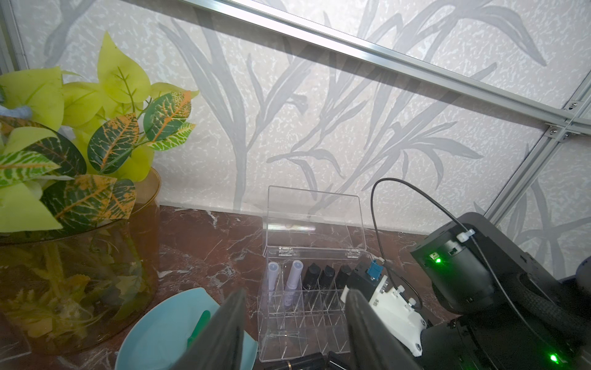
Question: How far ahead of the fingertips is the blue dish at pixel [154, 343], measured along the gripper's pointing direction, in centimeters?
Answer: Something like 8 cm.

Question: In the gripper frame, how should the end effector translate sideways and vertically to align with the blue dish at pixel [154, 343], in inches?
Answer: Go 7 in left and 8 in down.

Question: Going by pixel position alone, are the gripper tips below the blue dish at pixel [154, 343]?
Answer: No.

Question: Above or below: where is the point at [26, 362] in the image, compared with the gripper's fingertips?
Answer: The point at [26, 362] appears below the gripper's fingertips in the image.

